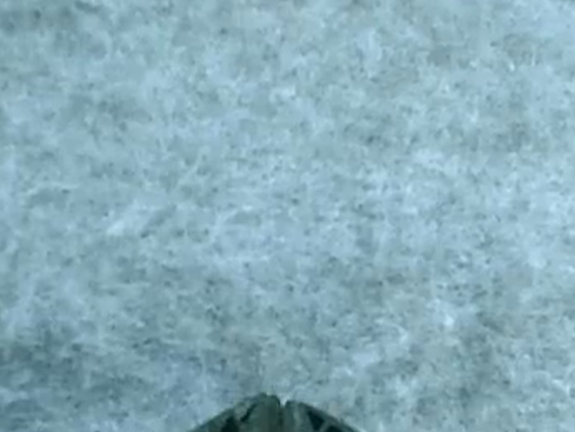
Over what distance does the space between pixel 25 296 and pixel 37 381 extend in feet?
0.052

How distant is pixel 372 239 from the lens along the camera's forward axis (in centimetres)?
15.4

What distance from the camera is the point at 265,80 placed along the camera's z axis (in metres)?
0.161

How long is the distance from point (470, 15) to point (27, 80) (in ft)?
0.318

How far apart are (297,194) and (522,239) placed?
4.9 cm

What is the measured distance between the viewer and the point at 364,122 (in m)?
0.162

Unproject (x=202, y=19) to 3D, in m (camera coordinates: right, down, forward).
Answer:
(-0.018, -0.041, 0.164)

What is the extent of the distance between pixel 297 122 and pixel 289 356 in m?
0.049

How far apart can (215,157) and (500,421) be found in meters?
0.078

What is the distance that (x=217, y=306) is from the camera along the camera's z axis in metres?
0.145

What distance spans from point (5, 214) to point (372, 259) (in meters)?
0.071

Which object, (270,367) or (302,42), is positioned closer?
(270,367)

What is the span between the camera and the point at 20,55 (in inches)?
6.11

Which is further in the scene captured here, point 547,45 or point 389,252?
point 547,45

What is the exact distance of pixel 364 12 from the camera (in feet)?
0.558

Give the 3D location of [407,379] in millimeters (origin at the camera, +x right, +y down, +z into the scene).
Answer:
(24, 32, 146)

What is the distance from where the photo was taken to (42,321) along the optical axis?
140 millimetres

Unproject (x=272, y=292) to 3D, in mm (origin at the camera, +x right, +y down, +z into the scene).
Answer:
(-3, 15, 147)

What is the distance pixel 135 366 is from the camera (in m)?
0.140

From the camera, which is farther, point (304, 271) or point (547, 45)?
point (547, 45)

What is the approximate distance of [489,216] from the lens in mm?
159
